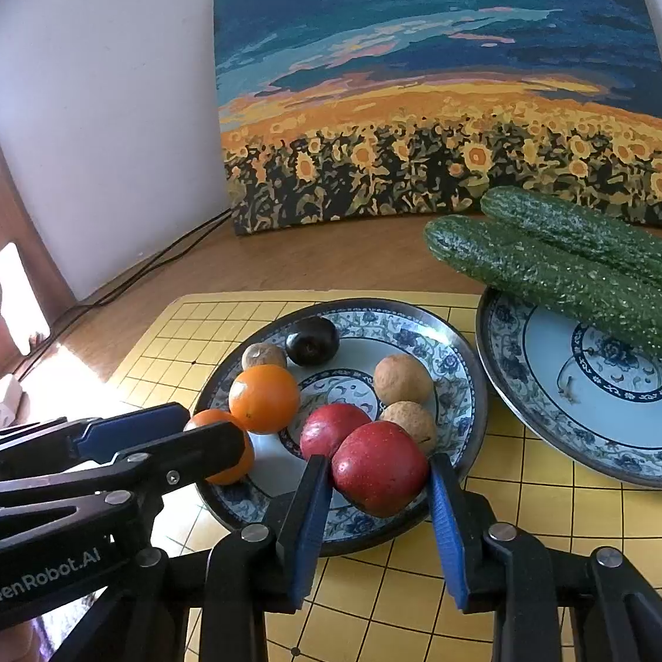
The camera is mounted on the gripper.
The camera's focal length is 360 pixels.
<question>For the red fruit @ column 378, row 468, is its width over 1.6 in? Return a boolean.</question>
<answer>false</answer>
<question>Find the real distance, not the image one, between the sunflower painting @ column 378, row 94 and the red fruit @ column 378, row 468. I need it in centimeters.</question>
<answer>34.2</answer>
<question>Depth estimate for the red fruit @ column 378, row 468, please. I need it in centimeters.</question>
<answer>10.5</answer>
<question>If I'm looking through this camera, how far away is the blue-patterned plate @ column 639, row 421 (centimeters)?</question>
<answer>13.9</answer>
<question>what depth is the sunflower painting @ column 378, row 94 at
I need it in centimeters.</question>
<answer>27.5</answer>
